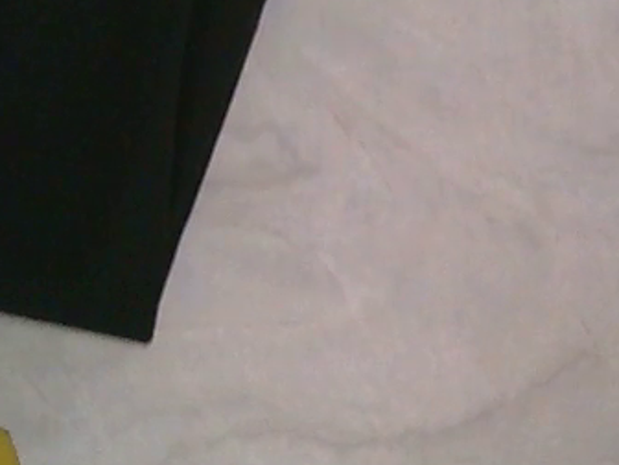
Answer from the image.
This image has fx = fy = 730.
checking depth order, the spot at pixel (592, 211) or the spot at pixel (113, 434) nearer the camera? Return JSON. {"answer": "spot at pixel (113, 434)"}
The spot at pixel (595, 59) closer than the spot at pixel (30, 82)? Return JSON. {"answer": false}
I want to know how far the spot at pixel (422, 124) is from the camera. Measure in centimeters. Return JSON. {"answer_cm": 36}
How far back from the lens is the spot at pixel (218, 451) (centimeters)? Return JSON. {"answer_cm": 30}
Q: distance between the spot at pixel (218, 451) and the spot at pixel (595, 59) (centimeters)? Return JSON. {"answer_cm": 32}
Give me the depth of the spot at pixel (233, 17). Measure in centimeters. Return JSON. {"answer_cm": 31}
